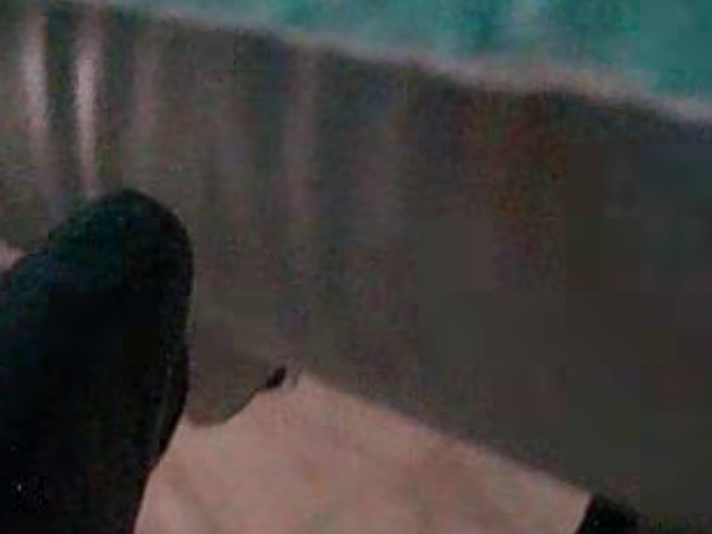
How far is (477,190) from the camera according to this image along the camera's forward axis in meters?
0.168

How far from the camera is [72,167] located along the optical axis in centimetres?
23.6

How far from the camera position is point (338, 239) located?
197 mm

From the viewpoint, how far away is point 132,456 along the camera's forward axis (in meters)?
0.084

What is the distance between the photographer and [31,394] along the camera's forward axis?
6.8 cm

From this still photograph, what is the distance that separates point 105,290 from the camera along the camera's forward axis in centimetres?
8.1

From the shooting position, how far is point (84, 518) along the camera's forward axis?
7.3cm

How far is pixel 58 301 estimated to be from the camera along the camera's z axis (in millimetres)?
76

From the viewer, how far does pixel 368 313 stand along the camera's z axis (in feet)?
0.675
